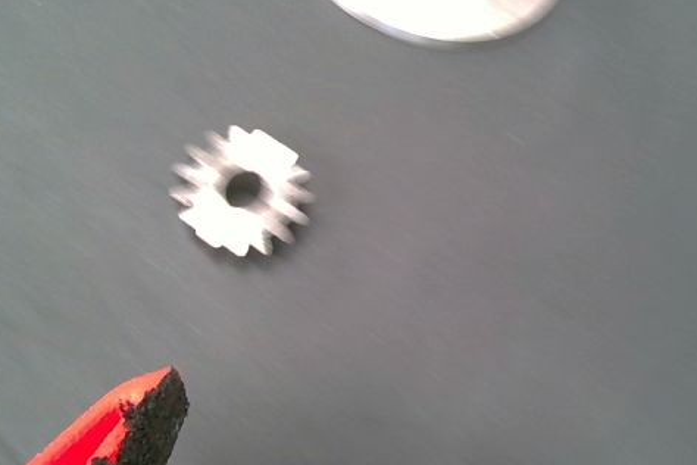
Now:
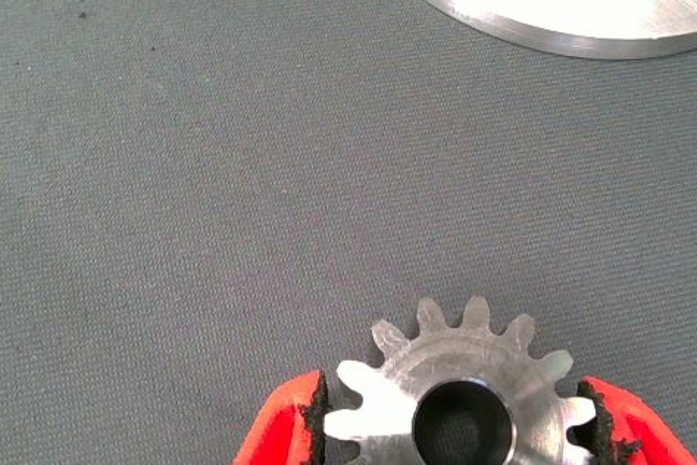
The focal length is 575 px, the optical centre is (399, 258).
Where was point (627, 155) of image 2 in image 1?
[409, 99]
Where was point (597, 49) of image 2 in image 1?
[407, 36]
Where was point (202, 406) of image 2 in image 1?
[148, 182]
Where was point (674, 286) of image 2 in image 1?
[415, 172]
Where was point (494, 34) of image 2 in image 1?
[351, 15]
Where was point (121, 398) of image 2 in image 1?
[104, 170]
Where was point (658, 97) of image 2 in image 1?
[436, 71]
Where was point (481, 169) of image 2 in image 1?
[325, 91]
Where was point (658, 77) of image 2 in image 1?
[440, 60]
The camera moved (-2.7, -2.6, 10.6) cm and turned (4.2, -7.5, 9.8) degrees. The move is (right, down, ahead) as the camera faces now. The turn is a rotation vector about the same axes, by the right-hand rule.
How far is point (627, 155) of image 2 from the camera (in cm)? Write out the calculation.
Same point in image 1: (409, 99)
Lens distortion: small
Corrected for the turn = (409, 99) rotated by (-4.2, 7.5, -9.8) degrees = (460, 137)
Disparity in x = 460 − 627 = -167 px
Pixels from centre = 460 − 399 = 61 px
Depth = (focal length × move right − pixels from centre × move ahead) / disparity = (575 × (-2.7) − 61 × 10.6) / (-167) = (-1552.5 − 646.6) / (-167) = -2199.1 / (-167) = 13.2 cm
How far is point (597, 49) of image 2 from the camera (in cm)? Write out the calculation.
Same point in image 1: (407, 36)
Lens distortion: small
Corrected for the turn = (407, 36) rotated by (-4.2, 7.5, -9.8) degrees = (447, 77)
Disparity in x = 447 − 597 = -150 px
Pixels from centre = 447 − 399 = 48 px
Depth = (focal length × move right − pixels from centre × move ahead) / disparity = (575 × (-2.7) − 48 × 10.6) / (-150) = (-1552.5 − 508.8) / (-150) = -2061.3 / (-150) = 13.7 cm
